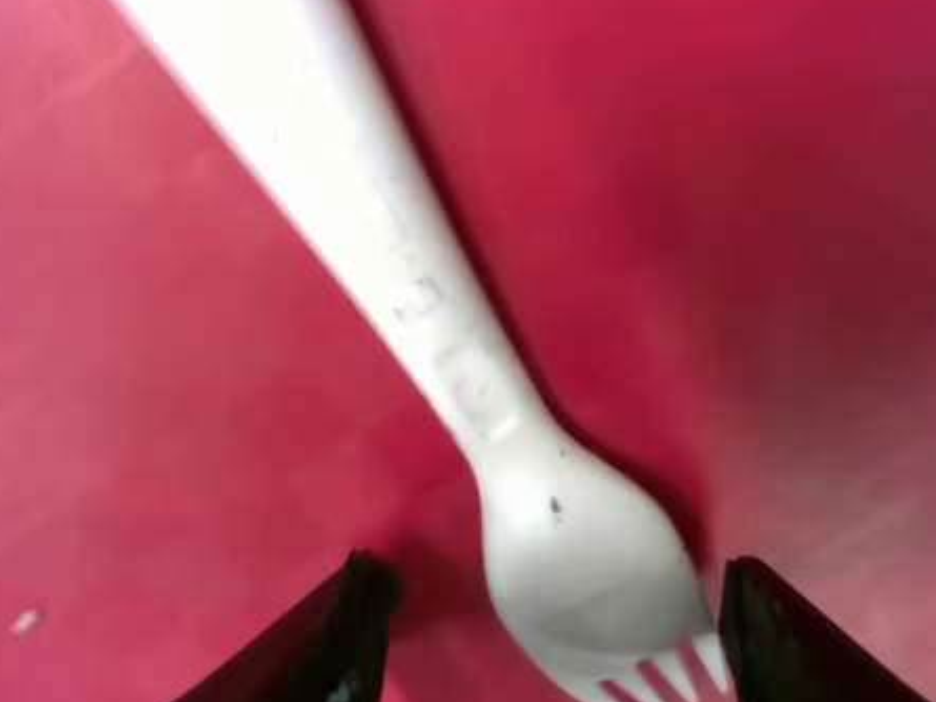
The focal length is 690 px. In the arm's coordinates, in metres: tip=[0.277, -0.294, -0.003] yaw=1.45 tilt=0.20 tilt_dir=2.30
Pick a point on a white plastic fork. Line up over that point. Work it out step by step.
White plastic fork: at (255, 38)
Going straight down, the gripper lands at: (551, 596)
Error right in the picture ≈ -0.031 m
Error up in the picture ≈ 0.070 m
Picture right, in the arm's axes = (cos(yaw), sin(yaw)) = (cos(1.45), sin(1.45)) = (0.121, 0.993)
Picture up, in the arm's axes = (-sin(yaw), cos(yaw)) = (-0.993, 0.121)
Move = error right × picture right + error up × picture up = -0.031 × (0.121, 0.993) + 0.070 × (-0.993, 0.121) = (-0.073, -0.022) m
New position = tip + move = (0.277, -0.294) + (-0.073, -0.022) = (0.204, -0.316) m
Distance to move = √((-0.073)² + (-0.022)²) = 0.076 m
Lined up before the move (within 0.02 m)? 0.076 ≥ 0.02, so no
